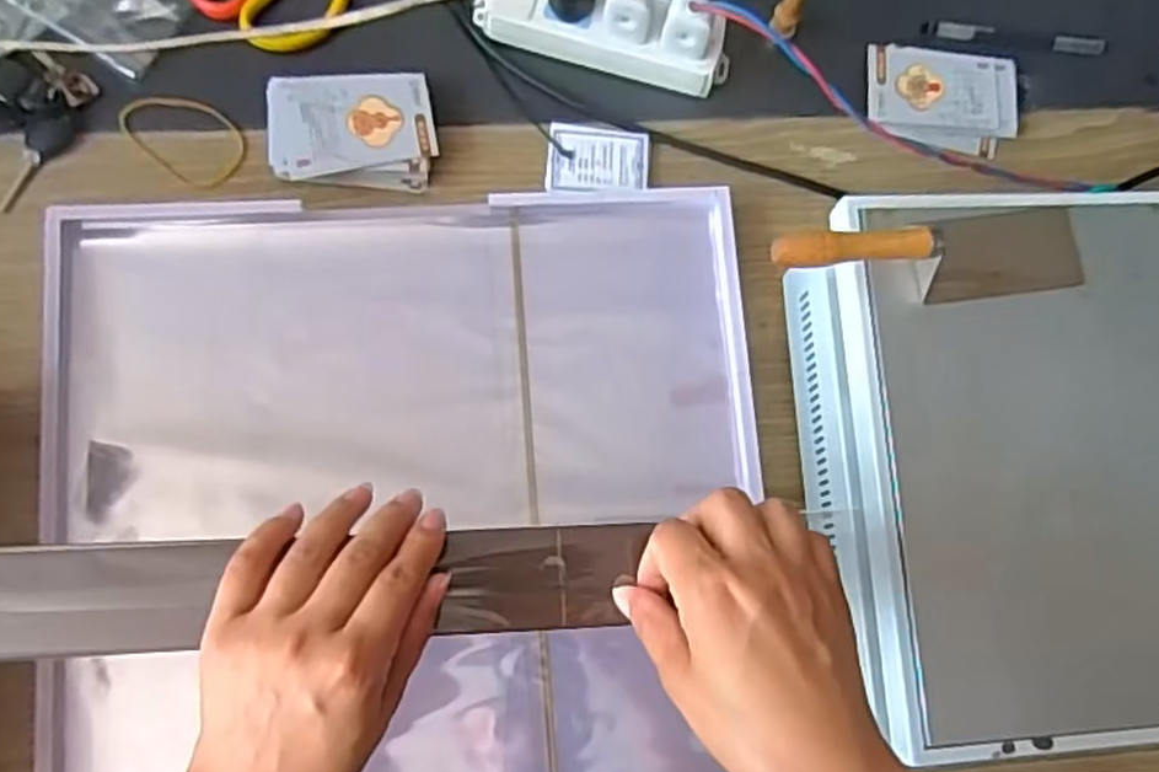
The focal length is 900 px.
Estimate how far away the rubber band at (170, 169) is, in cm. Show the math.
Opposite edges: (137, 98), (232, 180)
Real span ≈ 8.9 cm
Span in pixels = √((232 - 137)² + (180 - 98)²) = 125 px
Depth = focal length · real span / span in pixels = 900 · 8.9 / 125 = 64.1 cm
